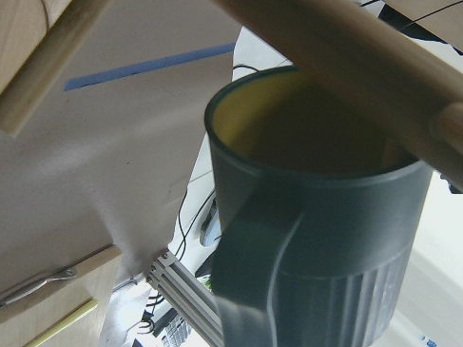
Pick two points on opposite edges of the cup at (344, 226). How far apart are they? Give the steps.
True size ≈ 6.3 cm
Endpoints: (221, 232), (418, 224)
Size in pixels = sqrt((418 - 221)^2 + (232 - 224)^2) = 197 px
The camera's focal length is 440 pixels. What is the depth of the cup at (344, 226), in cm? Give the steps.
Distance from the camera = focal length * true size / size in pixels = 440 * 6.3 / 197 = 14.1 cm
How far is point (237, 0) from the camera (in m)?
0.14
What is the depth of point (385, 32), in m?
0.12
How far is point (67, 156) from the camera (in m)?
0.38
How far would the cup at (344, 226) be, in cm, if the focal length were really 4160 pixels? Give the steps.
Distance from the camera = focal length * true size / size in pixels = 4160 * 6.3 / 197 = 133.0 cm
